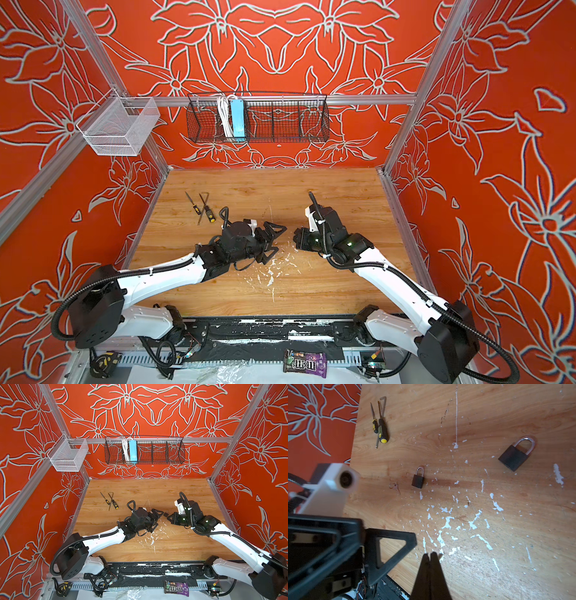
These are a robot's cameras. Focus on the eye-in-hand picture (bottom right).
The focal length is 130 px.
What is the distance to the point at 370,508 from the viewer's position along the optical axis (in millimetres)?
474

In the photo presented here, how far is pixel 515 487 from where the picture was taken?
0.697 ft

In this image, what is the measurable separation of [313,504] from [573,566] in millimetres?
322

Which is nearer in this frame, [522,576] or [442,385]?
[522,576]

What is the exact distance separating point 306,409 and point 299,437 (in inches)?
4.36

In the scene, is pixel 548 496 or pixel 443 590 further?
pixel 548 496

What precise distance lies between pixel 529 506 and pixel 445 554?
0.582 ft

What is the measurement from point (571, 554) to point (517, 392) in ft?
0.802

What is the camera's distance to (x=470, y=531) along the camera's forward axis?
25.0cm

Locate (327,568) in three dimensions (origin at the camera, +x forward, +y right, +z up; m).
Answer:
(0.074, -0.059, -0.040)

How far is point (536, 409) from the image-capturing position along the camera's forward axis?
20.2 centimetres

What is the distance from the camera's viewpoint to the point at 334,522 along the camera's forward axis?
0.083 metres

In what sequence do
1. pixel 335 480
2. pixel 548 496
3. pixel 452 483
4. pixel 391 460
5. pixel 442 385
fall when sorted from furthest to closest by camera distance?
pixel 391 460, pixel 442 385, pixel 452 483, pixel 548 496, pixel 335 480

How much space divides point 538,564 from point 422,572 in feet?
0.664

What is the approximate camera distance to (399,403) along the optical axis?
41.8 centimetres

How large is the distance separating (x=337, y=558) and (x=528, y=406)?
30.3 cm

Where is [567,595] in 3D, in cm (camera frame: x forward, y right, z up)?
(17.3, 17.3, -12.3)

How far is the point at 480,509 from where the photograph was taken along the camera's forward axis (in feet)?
0.797

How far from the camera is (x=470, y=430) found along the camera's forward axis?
0.265 meters

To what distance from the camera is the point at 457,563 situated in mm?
261

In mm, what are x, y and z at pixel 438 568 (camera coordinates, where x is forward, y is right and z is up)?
(78, 4, -42)

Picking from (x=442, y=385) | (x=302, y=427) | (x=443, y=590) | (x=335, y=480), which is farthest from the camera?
(x=302, y=427)
